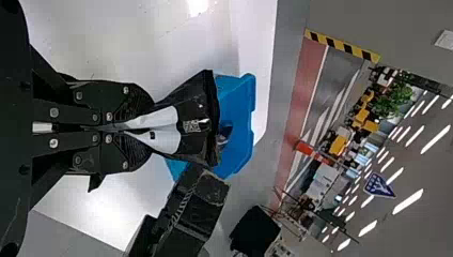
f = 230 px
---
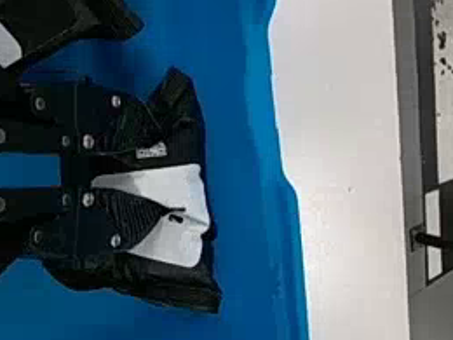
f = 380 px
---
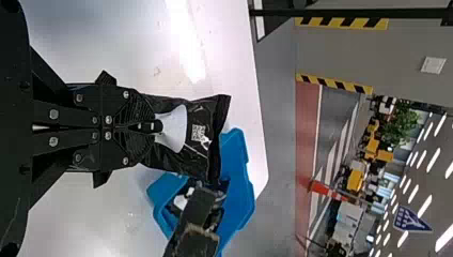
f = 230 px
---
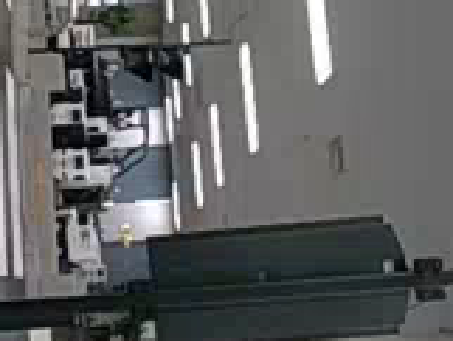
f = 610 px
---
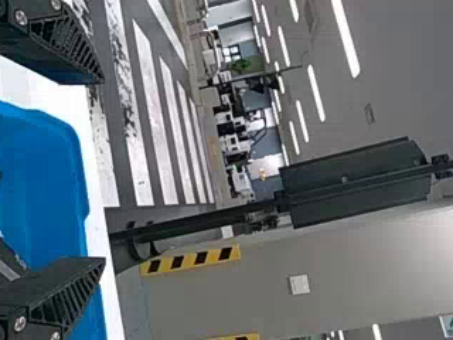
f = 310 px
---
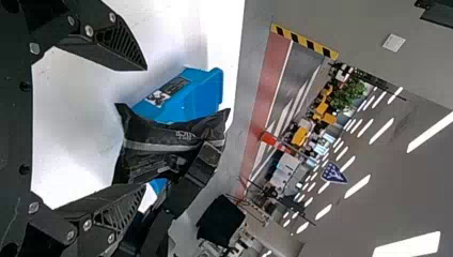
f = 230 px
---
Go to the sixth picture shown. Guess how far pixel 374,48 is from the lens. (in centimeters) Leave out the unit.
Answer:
208
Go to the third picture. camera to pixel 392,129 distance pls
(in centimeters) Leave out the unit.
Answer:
853
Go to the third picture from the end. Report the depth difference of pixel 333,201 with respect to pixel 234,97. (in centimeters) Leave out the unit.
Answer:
-200
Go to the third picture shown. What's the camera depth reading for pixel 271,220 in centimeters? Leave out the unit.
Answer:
354
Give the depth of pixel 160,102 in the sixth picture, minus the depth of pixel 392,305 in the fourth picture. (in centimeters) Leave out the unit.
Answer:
-142
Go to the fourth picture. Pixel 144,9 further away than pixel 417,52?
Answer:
yep
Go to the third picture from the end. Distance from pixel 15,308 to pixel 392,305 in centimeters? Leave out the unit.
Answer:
106
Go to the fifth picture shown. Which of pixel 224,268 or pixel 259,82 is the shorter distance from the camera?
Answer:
pixel 224,268
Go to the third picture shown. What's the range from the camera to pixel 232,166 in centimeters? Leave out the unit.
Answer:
57
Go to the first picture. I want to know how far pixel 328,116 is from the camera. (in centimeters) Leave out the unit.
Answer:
606
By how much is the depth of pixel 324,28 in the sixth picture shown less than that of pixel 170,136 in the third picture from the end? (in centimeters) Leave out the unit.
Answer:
542
